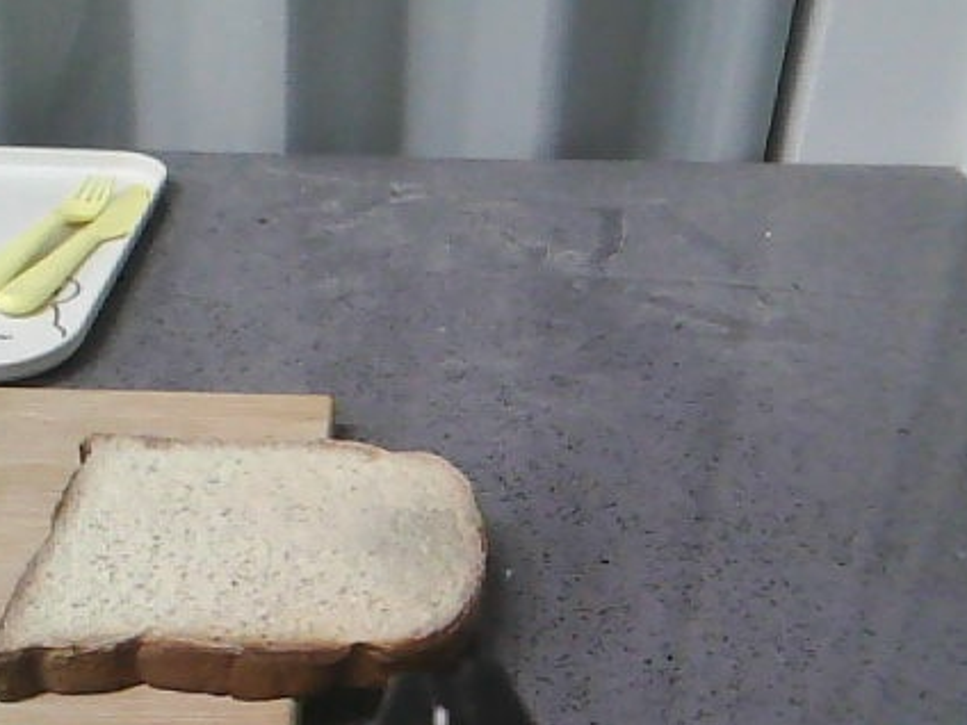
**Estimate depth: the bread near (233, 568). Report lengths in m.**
about 0.336 m

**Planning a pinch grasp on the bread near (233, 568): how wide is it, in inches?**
about 5.3 in

